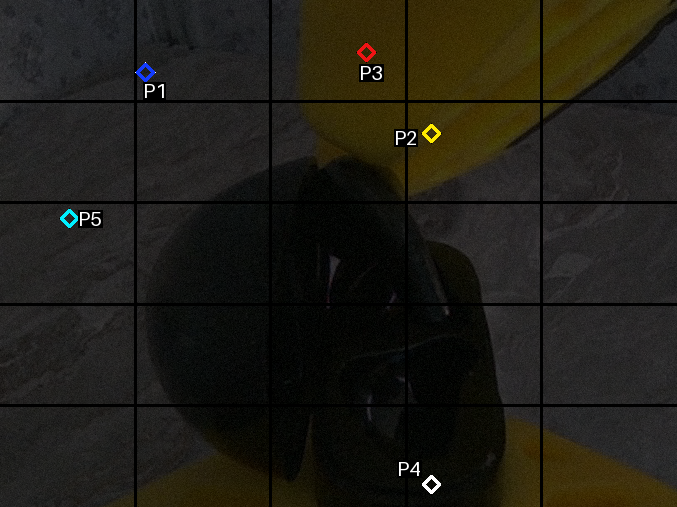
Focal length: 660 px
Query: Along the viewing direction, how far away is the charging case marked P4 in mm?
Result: 61
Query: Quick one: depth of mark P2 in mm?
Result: 82
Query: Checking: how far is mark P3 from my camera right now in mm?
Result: 76
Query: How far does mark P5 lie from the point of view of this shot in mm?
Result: 491
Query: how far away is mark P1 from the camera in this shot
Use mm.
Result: 680
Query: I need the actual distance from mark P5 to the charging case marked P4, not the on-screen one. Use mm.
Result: 478
